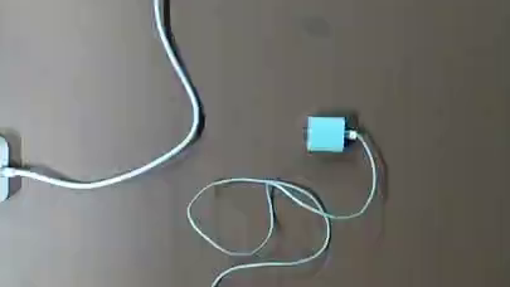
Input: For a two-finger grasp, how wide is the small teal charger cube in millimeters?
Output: around 47 mm
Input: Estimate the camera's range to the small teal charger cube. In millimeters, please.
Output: around 590 mm
